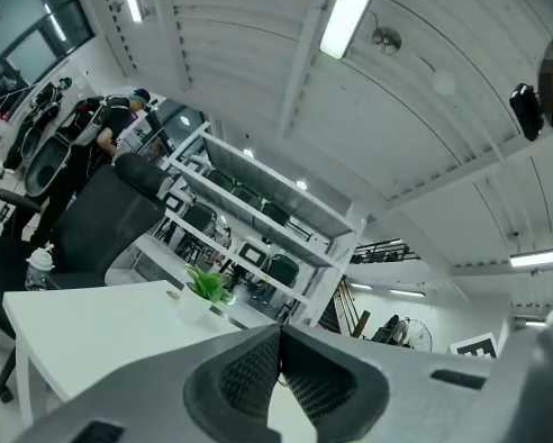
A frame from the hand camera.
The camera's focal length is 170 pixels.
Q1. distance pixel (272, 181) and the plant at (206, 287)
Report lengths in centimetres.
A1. It comes to 143.1cm.

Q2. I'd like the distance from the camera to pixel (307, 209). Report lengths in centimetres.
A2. 182.9cm or so.

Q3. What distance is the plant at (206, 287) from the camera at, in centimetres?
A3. Looks like 42.7cm.

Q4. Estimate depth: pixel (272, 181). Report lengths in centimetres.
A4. It's 172.2cm away.

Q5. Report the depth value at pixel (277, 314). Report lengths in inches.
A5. Somewhere near 146.7in.

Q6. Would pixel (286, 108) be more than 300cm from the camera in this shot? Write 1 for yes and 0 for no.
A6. 0

